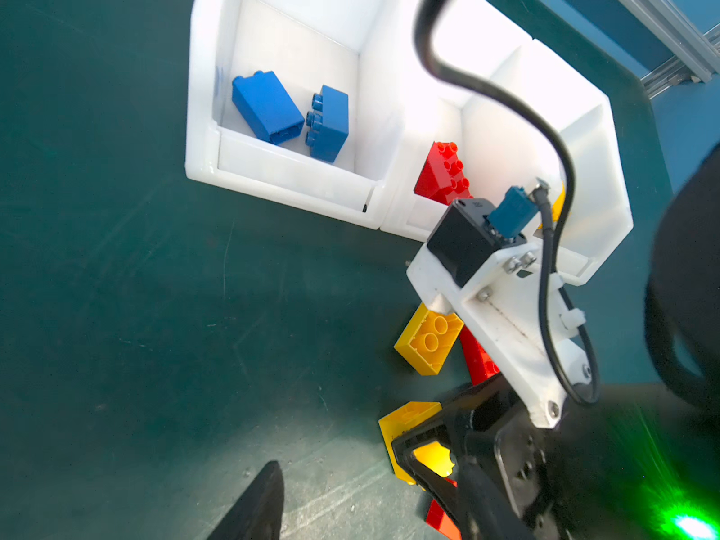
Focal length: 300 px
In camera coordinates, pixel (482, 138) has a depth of 0.288 m.
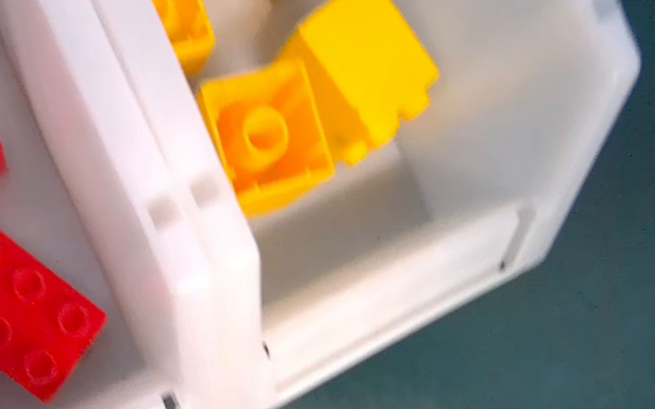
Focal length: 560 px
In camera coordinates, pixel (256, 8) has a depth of 0.221 m.
